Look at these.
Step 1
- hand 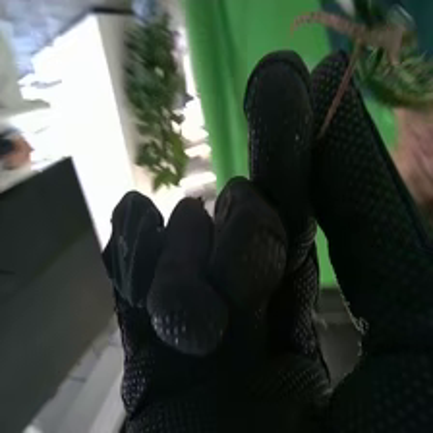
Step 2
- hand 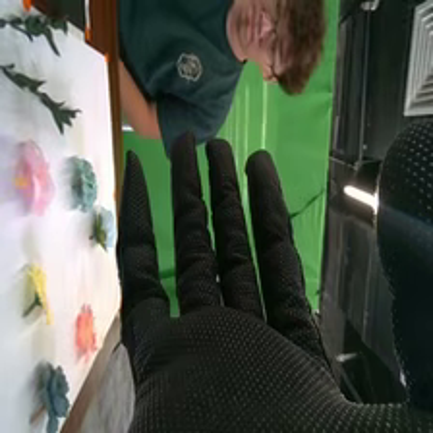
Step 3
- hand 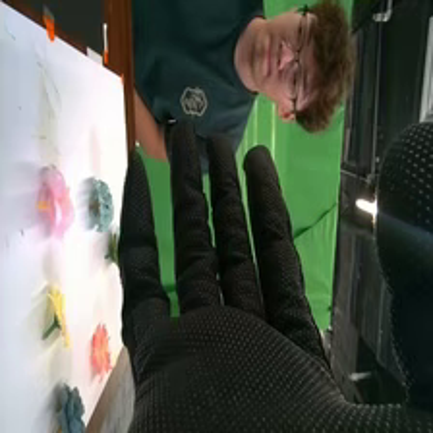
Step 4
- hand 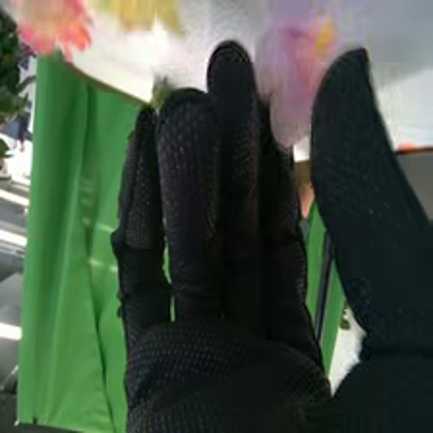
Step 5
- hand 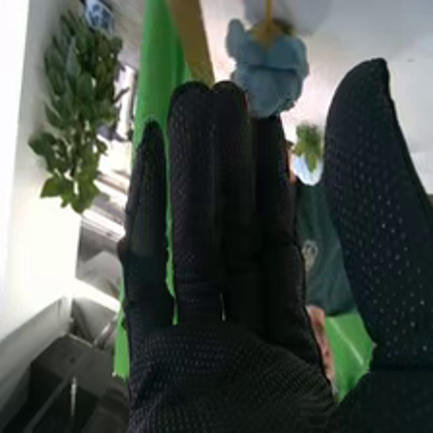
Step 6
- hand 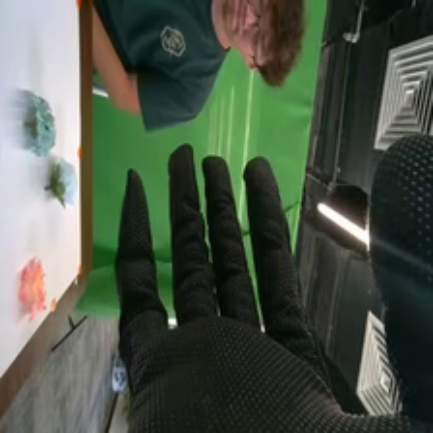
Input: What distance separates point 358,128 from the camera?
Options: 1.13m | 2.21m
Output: 2.21m
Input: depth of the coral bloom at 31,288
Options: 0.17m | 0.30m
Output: 0.30m
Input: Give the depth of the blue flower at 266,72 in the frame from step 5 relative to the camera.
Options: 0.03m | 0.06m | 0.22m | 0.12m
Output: 0.12m
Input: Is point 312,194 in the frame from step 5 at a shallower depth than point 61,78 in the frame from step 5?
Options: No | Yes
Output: Yes
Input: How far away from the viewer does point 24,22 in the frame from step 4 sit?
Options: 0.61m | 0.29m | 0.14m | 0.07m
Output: 0.14m
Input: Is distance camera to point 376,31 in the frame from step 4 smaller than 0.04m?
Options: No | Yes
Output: No
